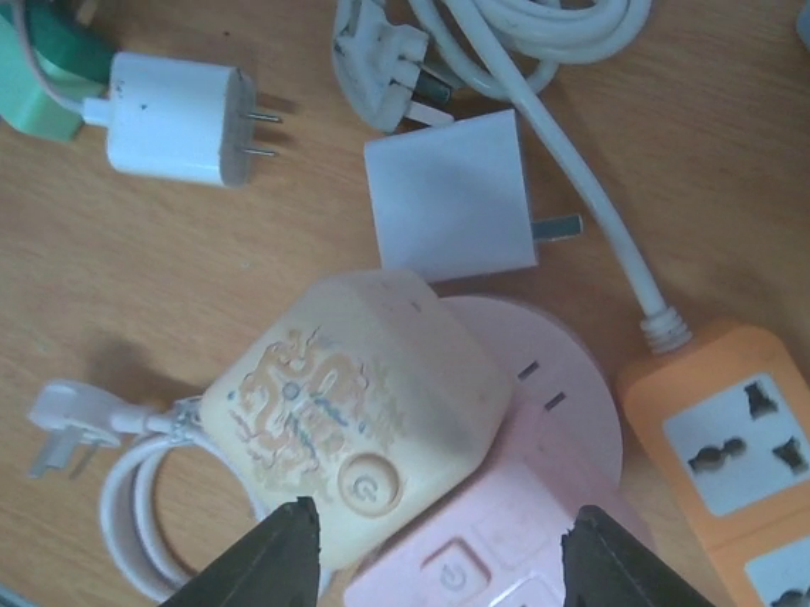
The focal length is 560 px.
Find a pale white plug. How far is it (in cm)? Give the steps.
Location: (179, 119)
Opposite edges: (82, 106), (252, 129)
Size in the image = √((252 - 82)² + (129 - 106)²) = 172 px
Actual size ≈ 6.1 cm
Distance from the camera = focal length · actual size / size in the image = 560 · 6.1 / 172 = 19.9 cm
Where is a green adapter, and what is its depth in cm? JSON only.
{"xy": [75, 57], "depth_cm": 20.9}
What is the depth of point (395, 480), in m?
0.125
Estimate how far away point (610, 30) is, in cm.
17.2
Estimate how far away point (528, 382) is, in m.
0.177
